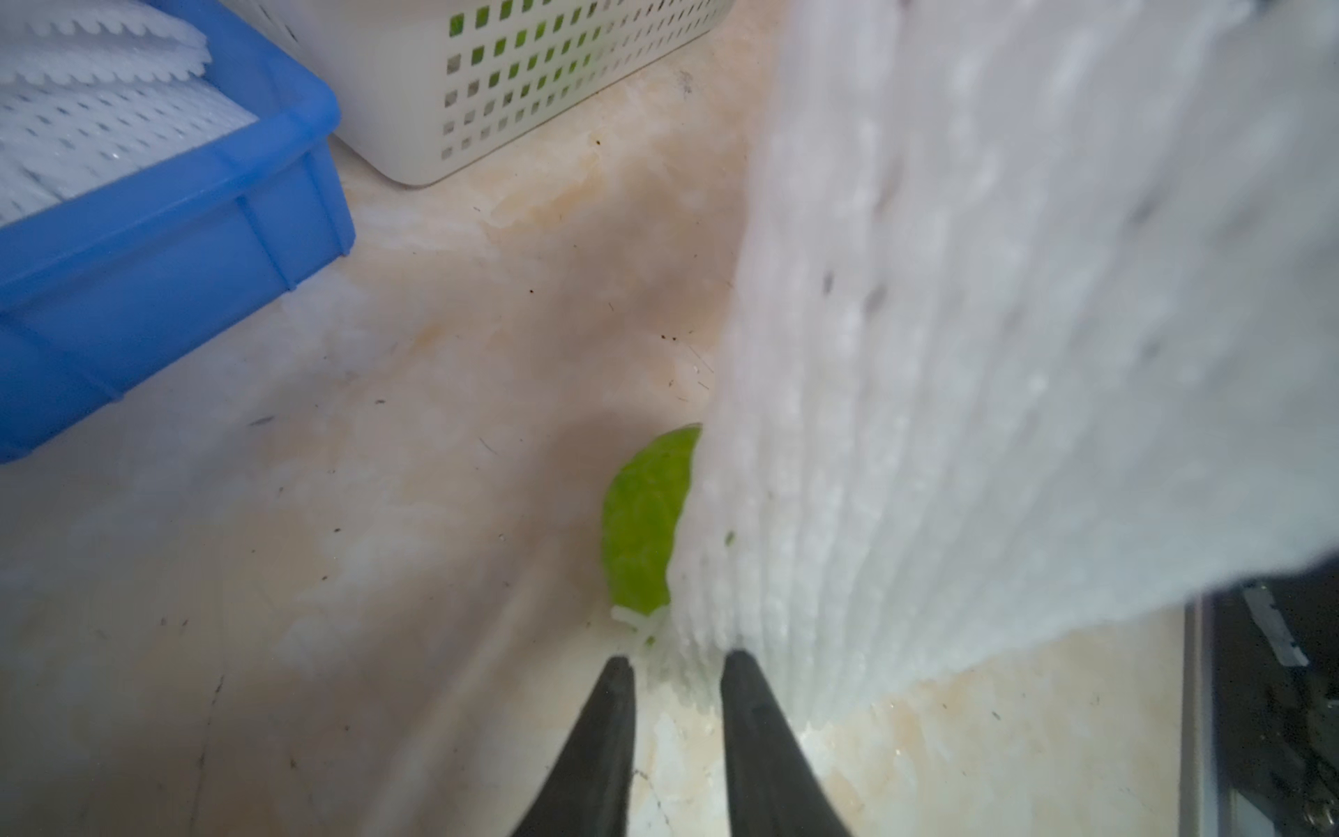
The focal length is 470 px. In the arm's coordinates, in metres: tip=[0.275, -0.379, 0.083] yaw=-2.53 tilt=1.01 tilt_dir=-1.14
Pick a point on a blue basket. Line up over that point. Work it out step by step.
Blue basket: pixel (141, 266)
Spot straight below the gripper: (616, 687)
Offset right in the image ≈ -0.142 m
Offset up in the image ≈ 0.091 m
Image right, in the arm's axes = (cos(yaw), sin(yaw)) = (cos(-2.53), sin(-2.53)) = (-0.819, -0.574)
Image up, in the arm's axes = (-sin(yaw), cos(yaw)) = (0.574, -0.819)
Move = offset right × image right + offset up × image up = -0.142 × (-0.819, -0.574) + 0.091 × (0.574, -0.819) = (0.169, 0.007) m
New position = tip + move = (0.275, -0.379) + (0.169, 0.007) = (0.444, -0.372) m
Length of the move = √(0.169² + 0.007²) = 0.169 m
Lined up to begin with (within 0.02 m)? 0.169 ≥ 0.02, so no
